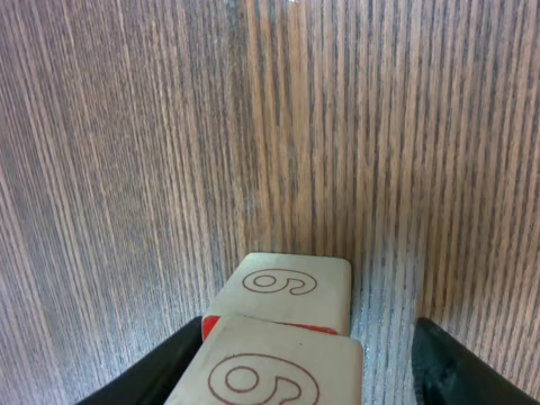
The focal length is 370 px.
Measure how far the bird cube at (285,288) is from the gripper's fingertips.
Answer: 1.9 centimetres
